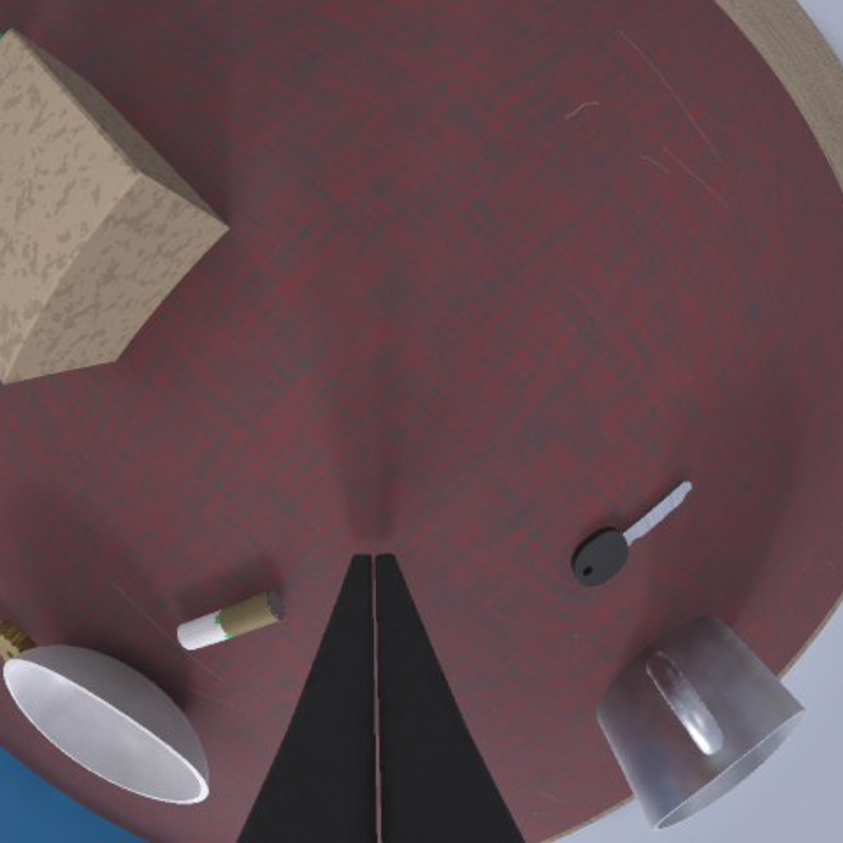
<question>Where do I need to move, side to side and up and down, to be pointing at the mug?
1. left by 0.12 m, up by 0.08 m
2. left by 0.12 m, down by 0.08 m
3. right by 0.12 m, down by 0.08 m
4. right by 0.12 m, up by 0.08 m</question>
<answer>3.</answer>
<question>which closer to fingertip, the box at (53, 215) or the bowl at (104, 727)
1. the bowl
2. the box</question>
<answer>2.</answer>
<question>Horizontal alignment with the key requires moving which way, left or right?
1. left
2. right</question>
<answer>2.</answer>
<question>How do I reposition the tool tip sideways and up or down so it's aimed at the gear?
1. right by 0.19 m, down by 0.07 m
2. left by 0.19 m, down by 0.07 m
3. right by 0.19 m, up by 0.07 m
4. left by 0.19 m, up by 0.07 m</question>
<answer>2.</answer>
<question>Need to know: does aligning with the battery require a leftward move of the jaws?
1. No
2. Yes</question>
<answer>2.</answer>
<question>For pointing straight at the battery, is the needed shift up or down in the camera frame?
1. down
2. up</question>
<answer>1.</answer>
